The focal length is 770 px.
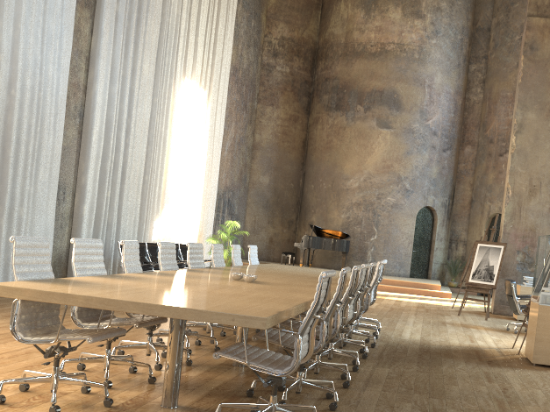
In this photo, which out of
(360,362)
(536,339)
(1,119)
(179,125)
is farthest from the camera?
(179,125)

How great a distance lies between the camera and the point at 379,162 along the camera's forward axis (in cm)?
2356

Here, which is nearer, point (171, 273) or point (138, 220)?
point (171, 273)

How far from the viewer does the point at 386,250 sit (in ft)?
76.8

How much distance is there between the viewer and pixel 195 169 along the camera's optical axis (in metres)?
18.6

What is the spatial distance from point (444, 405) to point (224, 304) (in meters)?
2.37

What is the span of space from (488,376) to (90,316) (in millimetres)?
4089

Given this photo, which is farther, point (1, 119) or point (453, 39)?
point (453, 39)

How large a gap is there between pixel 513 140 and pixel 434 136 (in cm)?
732

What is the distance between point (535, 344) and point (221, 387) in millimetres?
4510

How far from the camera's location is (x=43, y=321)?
5.01 meters

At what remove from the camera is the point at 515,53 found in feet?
77.4

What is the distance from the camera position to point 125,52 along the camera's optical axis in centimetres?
1422

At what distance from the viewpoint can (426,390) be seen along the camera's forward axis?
6.52 meters

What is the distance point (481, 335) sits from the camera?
11648mm

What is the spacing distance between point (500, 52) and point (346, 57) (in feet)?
15.9

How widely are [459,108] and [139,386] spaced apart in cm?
2069

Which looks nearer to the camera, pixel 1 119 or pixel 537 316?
pixel 537 316

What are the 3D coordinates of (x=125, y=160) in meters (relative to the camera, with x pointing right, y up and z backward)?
(-2.74, 0.81, -14.49)

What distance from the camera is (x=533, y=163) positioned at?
16425 millimetres

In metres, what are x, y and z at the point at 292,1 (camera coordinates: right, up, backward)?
(0.59, 6.48, -25.11)

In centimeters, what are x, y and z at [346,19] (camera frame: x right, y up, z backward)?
(226, 578, -2444)

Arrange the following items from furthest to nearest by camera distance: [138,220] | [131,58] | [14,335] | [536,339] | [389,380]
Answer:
[138,220]
[131,58]
[536,339]
[389,380]
[14,335]
